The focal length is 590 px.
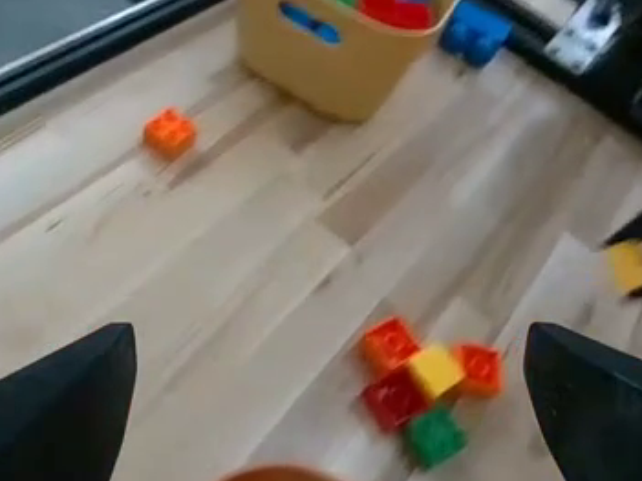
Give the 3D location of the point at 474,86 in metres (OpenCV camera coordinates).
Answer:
(0.164, -0.166, 0.654)

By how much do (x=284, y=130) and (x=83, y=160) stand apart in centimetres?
17.6

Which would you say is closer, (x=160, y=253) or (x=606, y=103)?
(x=160, y=253)

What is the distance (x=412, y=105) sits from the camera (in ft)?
1.987

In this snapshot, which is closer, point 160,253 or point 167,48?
point 160,253

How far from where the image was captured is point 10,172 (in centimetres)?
42.8

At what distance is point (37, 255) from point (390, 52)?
1.017 ft

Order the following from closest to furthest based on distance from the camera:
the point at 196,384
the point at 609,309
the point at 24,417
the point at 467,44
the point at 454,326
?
the point at 24,417, the point at 196,384, the point at 454,326, the point at 609,309, the point at 467,44

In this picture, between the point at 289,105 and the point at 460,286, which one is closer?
the point at 460,286

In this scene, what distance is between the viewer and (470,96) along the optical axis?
64.2 centimetres

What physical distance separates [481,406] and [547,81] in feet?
1.394

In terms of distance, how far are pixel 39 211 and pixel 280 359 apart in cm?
20.5

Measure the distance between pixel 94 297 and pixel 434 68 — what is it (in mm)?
438

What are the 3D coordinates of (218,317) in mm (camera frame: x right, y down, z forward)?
(-73, 54, 414)

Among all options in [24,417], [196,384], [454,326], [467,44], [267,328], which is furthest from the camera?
[467,44]

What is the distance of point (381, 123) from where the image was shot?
0.576 meters

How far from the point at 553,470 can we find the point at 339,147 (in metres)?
0.310

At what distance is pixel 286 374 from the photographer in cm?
40.5

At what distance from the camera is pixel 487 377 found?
42.9 centimetres

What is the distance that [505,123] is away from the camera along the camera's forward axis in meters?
0.631

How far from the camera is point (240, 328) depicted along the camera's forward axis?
1.359ft

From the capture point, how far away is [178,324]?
0.402 m

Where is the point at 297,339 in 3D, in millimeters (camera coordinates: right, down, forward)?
(-18, 71, 423)
